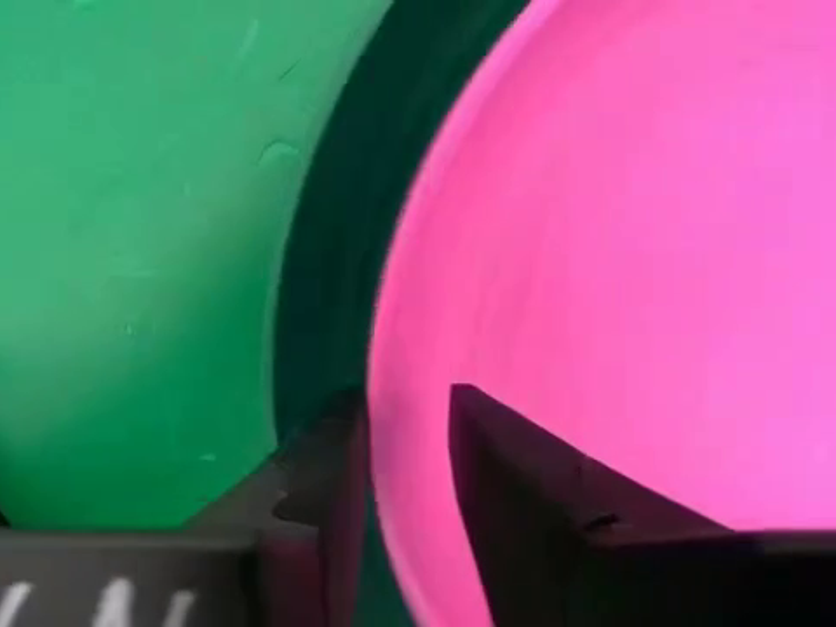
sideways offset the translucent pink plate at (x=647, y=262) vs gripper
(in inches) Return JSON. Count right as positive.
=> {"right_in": 2.3}
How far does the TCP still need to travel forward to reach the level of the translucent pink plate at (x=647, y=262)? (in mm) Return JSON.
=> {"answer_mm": 33}
